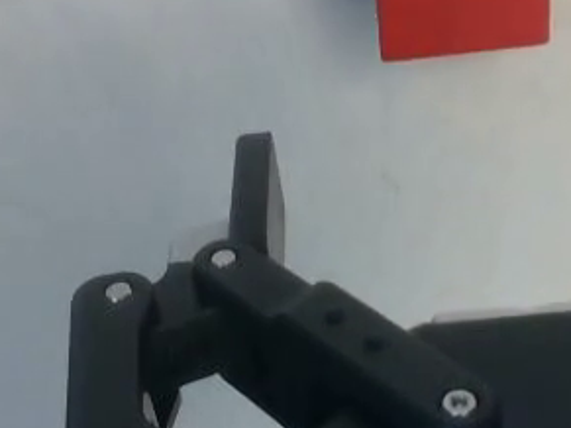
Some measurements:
Operator: From where this photo was taken, how far away is the spot at (x=462, y=238)?
A) 45.3 centimeters B) 90.2 centimeters C) 179.6 centimeters
Robot: A)
Operator: Please tell me the depth of the spot at (x=428, y=236) as seen from the camera.
A) 45.3 centimeters B) 23.2 centimeters
Robot: A)
Operator: camera to the spot at (x=312, y=269) distance pls
A) 23.2 centimeters B) 5.8 centimeters C) 46.5 centimeters D) 11.6 centimeters
Robot: C)
Operator: What's the depth of the spot at (x=291, y=32) in this frame?
A) 89.1 centimeters B) 194.6 centimeters C) 40.8 centimeters D) 18.7 centimeters
Robot: C)
Operator: What's the camera's distance to the spot at (x=181, y=95)?
A) 27.7 centimeters B) 65.0 centimeters C) 42.4 centimeters
Robot: C)
